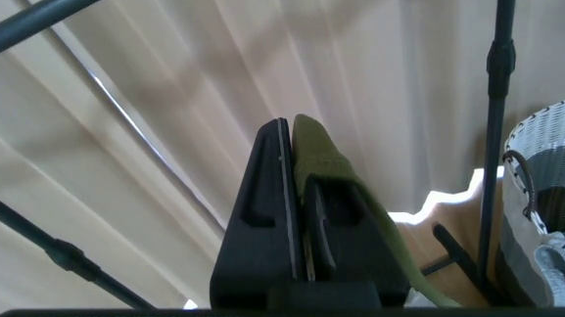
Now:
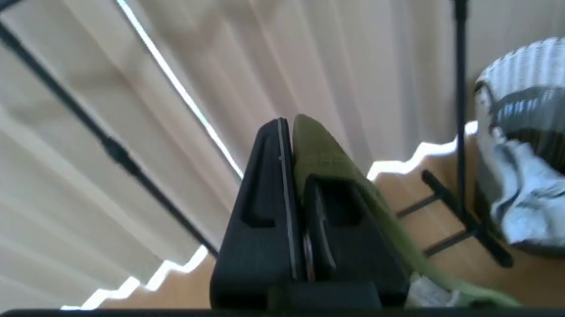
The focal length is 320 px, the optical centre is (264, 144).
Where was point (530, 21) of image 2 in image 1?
[563, 72]
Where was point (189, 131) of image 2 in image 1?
[169, 198]
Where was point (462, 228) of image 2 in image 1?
[483, 301]
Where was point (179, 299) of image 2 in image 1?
out of view
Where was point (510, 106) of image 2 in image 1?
[539, 165]
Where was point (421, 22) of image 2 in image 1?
[439, 76]
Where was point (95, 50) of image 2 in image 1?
[50, 117]
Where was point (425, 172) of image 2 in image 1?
[437, 227]
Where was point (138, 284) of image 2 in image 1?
out of view
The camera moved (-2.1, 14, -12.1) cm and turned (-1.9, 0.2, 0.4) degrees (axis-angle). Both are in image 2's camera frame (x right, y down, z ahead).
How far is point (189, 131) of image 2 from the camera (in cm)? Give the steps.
Match in image 1: (169, 198)
Lens distortion: small
Without the rotation = (169, 198) rotated by (1.9, -0.2, -0.4) degrees = (169, 188)
Shift in y = 188 - 131 = 57 px
Pixels from centre = 188 - 144 = 44 px
Depth = (focal length * move down - pixels from centre * move ahead) / shift = (320 * 14 - 44 * (-12.1)) / 57 = (4480 - (-532.4)) / 57 = 5012.4 / 57 = 87.9 cm
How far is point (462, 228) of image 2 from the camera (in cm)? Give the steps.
Match in image 1: (483, 301)
Lens distortion: small
Without the rotation = (483, 301) rotated by (1.9, -0.2, -0.4) degrees = (479, 286)
Shift in y = 286 - 228 = 58 px
Pixels from centre = 286 - 144 = 142 px
Depth = (focal length * move down - pixels from centre * move ahead) / shift = (320 * 14 - 142 * (-12.1)) / 58 = (4480 - (-1718.2)) / 58 = 6198.2 / 58 = 106.9 cm
